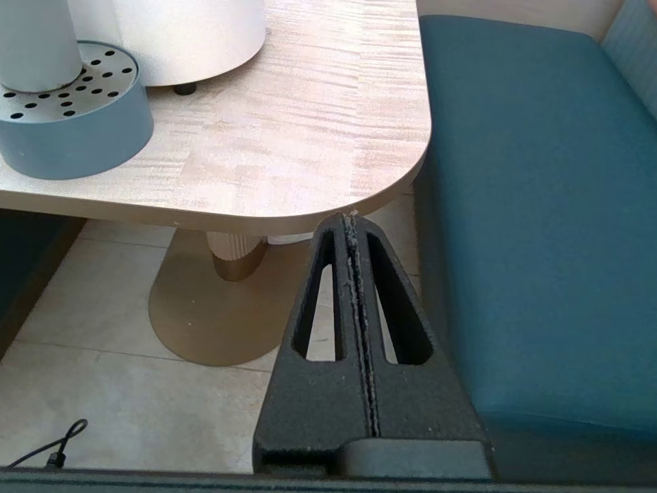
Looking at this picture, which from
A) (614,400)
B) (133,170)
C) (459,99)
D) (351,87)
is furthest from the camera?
(459,99)

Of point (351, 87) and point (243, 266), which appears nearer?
point (351, 87)

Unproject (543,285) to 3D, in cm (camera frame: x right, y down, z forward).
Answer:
(30.9, 5.7, 65.1)

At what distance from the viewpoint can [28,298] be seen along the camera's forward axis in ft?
3.252

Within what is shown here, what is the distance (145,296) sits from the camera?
1.073 meters

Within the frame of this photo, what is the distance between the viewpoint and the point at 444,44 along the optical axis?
3.733 ft

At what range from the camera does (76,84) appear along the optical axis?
31.9 centimetres

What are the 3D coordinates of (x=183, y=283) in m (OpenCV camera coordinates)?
(-0.384, 0.098, 1.143)

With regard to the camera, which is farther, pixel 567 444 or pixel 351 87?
pixel 567 444

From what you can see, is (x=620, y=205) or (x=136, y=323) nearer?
(x=620, y=205)

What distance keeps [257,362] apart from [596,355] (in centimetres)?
67.3

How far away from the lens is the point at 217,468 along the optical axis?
85.5 cm

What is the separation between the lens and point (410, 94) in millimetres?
410

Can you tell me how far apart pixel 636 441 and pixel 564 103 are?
2.308 feet

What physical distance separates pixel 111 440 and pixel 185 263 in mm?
475

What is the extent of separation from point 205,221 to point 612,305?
59.6 cm

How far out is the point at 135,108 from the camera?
328 mm

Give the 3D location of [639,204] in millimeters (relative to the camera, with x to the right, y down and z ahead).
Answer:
(532, -72, 780)

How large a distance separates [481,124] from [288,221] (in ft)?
2.410

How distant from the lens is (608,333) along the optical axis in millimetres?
608

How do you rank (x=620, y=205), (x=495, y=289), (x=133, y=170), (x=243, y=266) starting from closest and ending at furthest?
(x=133, y=170), (x=495, y=289), (x=620, y=205), (x=243, y=266)

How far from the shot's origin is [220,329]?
1066mm

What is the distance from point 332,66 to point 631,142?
74.5 cm
